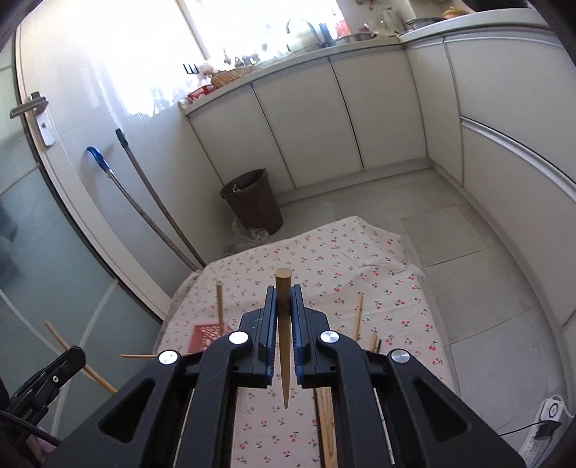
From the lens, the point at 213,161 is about 1207 mm away.
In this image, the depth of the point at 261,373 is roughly 61 mm.
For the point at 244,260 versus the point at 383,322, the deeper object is the point at 244,260.
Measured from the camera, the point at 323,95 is 942 mm away.
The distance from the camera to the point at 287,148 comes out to 1134 mm.
